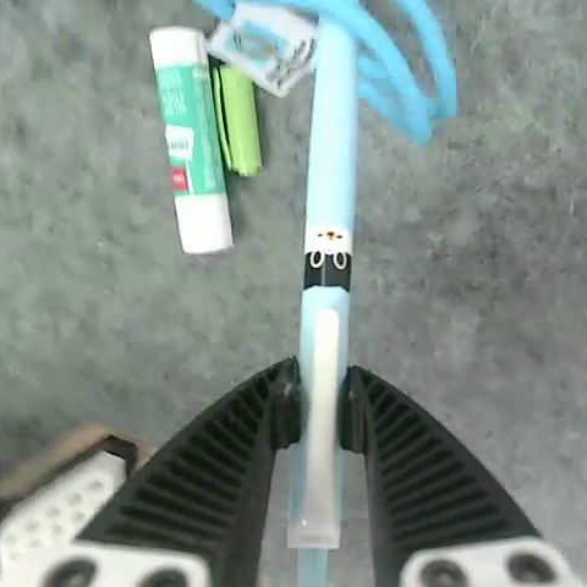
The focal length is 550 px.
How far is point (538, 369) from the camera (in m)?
0.268
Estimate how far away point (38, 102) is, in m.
0.218
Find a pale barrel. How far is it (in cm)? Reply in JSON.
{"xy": [321, 410], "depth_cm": 13.3}
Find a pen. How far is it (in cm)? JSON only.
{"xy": [330, 184], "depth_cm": 13.7}
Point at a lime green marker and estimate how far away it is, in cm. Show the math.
Position in the image: (240, 116)
Endpoints: (230, 65), (244, 175)
Apparent size = √((244 - 230)² + (175 - 65)²) = 111 px
Real size ≈ 4.2 cm
Distance = focal length · real size / apparent size = 550 · 4.2 / 111 = 20.8 cm
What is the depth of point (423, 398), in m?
0.264
